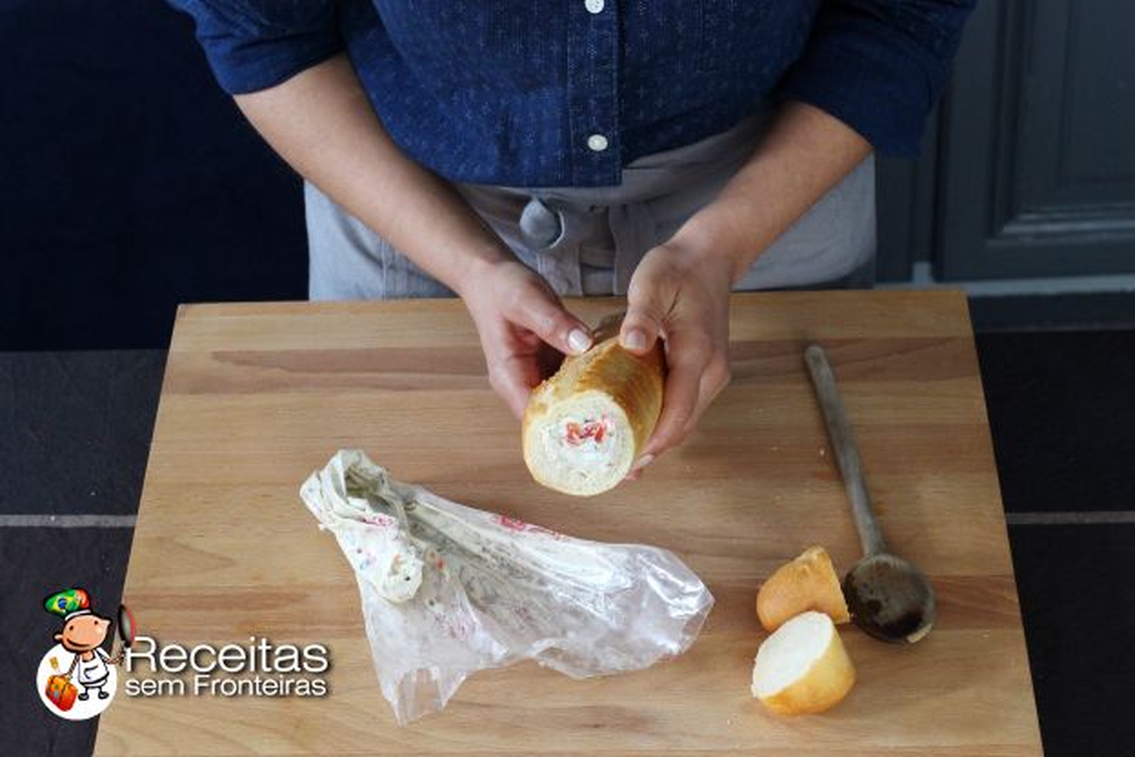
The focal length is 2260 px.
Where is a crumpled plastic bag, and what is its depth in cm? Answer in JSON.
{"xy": [493, 588], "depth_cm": 149.1}
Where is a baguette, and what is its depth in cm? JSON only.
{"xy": [593, 415], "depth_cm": 144.0}
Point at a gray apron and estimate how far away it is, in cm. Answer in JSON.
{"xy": [610, 228], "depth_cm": 175.7}
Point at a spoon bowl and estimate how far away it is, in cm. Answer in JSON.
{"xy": [890, 599], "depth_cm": 144.1}
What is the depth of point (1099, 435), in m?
2.060
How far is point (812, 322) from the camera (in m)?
1.653
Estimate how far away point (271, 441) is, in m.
1.588
